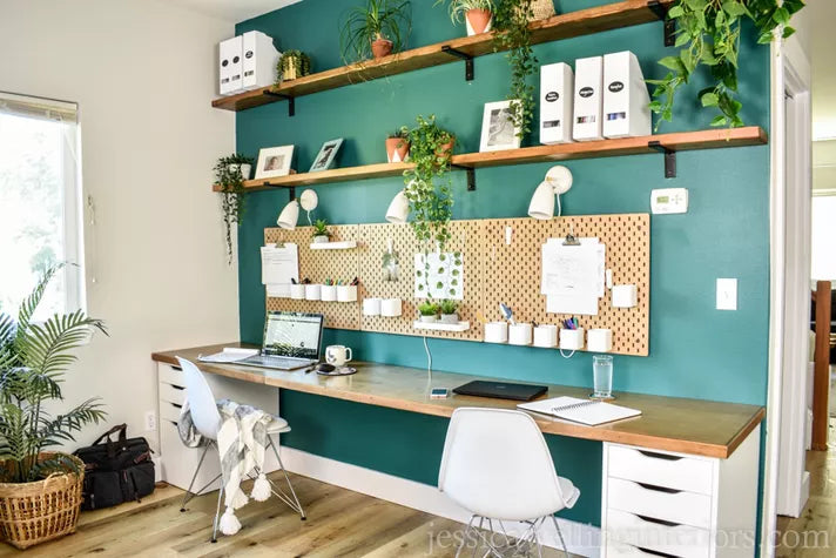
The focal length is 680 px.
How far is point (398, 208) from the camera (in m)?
3.129
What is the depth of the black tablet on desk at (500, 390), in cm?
261.1
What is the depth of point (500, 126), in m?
2.883
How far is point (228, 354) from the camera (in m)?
3.561
